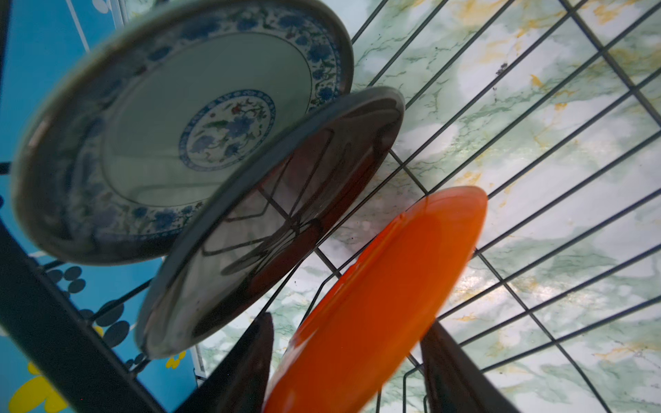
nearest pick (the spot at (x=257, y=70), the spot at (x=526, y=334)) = The spot at (x=257, y=70).
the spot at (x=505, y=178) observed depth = 16.8 cm.
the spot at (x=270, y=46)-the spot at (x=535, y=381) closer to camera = The spot at (x=270, y=46).
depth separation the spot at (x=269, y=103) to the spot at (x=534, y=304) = 7.0 cm.
